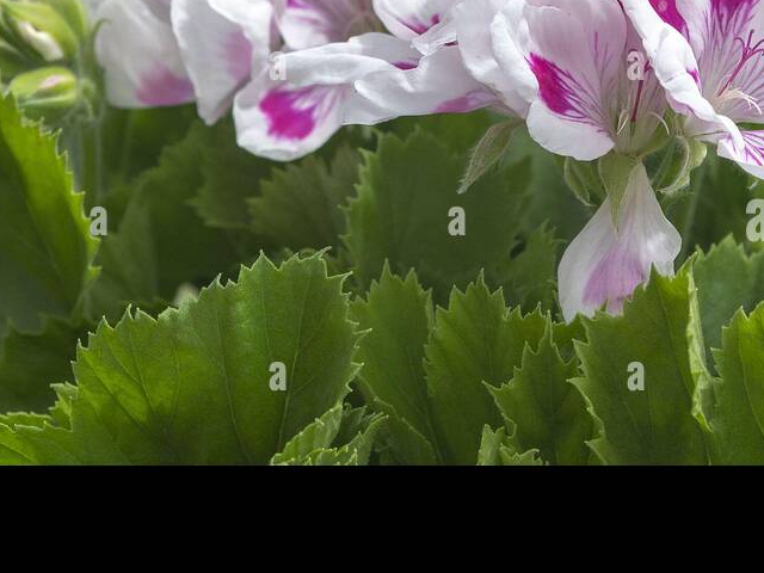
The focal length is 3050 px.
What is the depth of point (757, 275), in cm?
51.9
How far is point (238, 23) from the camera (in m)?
0.518
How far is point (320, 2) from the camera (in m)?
0.542
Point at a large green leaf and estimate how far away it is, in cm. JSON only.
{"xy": [183, 382], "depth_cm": 50.1}
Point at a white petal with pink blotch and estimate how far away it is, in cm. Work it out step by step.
Location: (617, 252)
Endpoints: (565, 315), (658, 202)
Size in pixels = sqrt((658 - 565)^2 + (315 - 202)^2) = 146 px
Actual size: about 2.4 cm
Depth = focal length * actual size / size in pixels = 3050 * 2.4 / 146 = 50.1 cm
